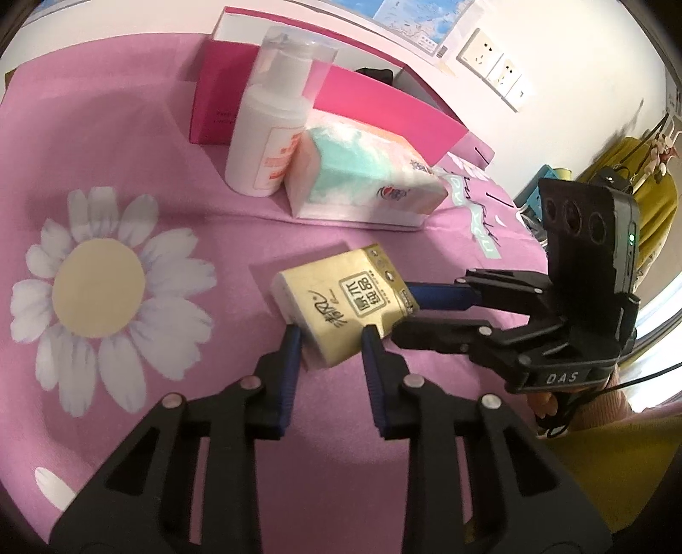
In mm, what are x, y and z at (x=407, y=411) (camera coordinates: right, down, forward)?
(23, 44, 69)

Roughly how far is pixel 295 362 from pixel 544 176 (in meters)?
0.988

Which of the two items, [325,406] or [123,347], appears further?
[325,406]

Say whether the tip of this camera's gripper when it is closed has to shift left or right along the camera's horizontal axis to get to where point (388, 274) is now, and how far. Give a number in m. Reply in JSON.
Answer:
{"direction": "right", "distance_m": 0.035}

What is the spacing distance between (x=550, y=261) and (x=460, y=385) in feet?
0.377

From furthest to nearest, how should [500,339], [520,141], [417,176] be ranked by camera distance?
[520,141]
[417,176]
[500,339]

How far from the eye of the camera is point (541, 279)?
156 mm

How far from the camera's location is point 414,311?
0.150 m

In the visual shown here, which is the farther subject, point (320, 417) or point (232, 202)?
point (232, 202)

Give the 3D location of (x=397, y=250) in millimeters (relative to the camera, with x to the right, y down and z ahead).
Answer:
(55, -15, 211)

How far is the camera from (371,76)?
302mm

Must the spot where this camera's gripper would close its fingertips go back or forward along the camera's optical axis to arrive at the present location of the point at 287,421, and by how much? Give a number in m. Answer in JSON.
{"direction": "back", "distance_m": 0.057}

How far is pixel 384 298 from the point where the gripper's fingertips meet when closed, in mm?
37

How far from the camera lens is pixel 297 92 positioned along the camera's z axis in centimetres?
12.3

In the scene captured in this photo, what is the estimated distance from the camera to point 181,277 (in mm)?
125

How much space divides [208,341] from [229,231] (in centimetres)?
7.0

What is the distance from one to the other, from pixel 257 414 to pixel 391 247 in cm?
17.0

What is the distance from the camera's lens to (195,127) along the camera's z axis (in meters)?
0.169

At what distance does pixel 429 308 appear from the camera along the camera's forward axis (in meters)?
0.166

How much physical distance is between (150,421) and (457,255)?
0.277 meters

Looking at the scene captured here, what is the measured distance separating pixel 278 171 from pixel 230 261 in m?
0.069

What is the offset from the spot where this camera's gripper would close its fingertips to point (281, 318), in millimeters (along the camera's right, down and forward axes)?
(-27, -7, 8)

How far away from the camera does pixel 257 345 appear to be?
0.125m

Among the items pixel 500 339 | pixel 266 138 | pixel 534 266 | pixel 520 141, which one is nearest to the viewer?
pixel 500 339

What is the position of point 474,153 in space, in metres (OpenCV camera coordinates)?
(0.341, -0.271, 0.511)

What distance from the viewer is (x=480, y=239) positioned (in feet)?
0.980

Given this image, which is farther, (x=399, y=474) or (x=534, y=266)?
(x=534, y=266)
